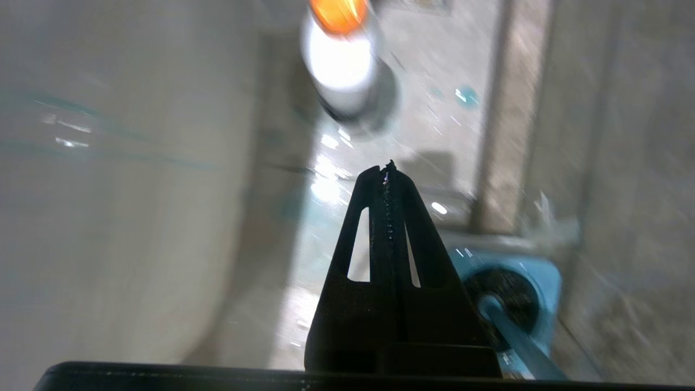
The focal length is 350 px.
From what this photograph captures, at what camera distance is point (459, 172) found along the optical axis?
466 millimetres

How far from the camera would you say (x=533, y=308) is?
299 millimetres

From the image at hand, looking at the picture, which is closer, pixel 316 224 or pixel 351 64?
pixel 351 64

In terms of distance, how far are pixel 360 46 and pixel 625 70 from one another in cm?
40.8

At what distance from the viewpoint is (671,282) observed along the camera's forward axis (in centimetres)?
44.9

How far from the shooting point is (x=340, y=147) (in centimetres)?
47.0

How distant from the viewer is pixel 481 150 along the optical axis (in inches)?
18.27

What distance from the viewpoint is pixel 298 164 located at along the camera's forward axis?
18.63 inches

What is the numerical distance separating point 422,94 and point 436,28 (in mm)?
90

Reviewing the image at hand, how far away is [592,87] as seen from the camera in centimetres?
44.7

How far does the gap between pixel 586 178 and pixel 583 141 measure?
48 mm

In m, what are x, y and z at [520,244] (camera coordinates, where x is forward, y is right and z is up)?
(0.451, 0.221, -0.061)

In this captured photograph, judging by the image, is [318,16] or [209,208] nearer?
[318,16]

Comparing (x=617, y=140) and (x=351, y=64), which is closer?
(x=351, y=64)

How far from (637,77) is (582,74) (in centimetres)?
6.9

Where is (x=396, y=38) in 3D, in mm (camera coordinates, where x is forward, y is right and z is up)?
(464, 62, 211)

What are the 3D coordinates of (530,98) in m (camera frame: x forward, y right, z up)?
(0.420, 0.218, 0.119)

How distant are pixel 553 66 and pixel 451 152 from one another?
16.8cm

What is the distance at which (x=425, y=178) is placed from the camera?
46.7 centimetres

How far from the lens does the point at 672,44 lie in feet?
1.449

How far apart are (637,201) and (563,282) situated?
141 mm
